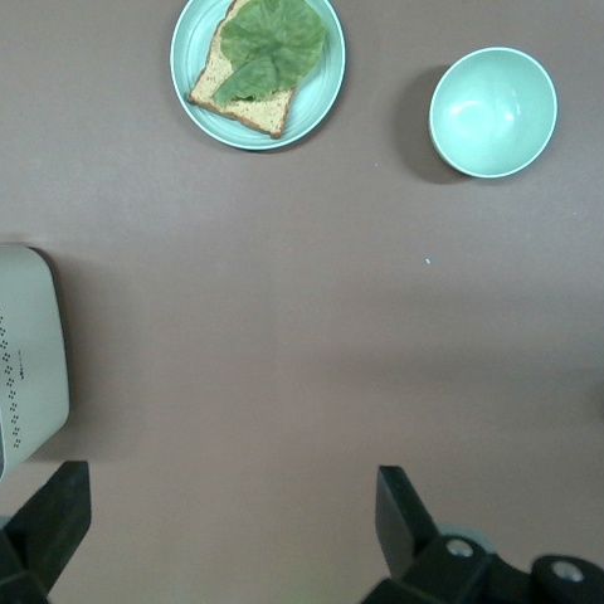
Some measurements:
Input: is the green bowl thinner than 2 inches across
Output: No.
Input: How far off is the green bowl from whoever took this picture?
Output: ~21.8 inches.
